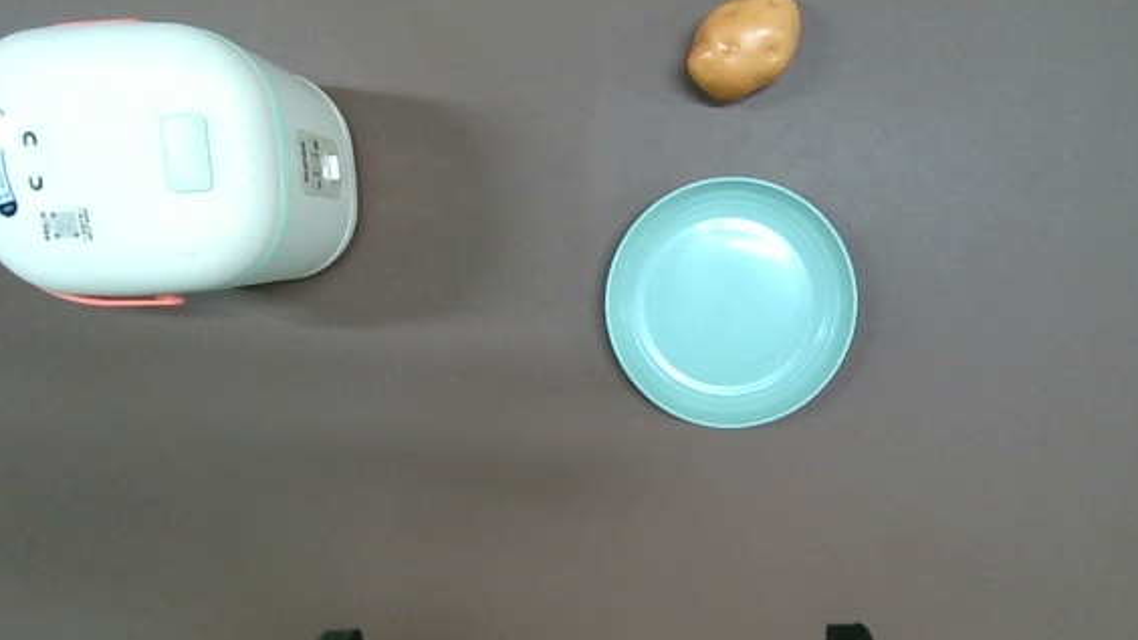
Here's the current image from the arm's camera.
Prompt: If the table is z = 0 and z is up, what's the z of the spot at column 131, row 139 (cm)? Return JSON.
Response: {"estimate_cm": 18.1}

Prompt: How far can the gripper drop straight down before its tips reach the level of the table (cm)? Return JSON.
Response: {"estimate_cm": 49.4}

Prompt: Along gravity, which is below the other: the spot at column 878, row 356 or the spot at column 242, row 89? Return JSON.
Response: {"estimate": "spot at column 878, row 356"}

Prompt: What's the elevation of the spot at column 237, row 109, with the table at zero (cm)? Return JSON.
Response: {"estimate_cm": 17.1}

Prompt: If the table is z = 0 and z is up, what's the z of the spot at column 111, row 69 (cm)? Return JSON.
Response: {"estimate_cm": 18.0}

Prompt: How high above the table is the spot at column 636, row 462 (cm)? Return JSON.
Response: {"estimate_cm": 0.0}

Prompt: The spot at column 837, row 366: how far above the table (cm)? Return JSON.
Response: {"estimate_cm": 2.3}

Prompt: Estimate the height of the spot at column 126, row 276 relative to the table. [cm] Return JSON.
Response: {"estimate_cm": 17.3}

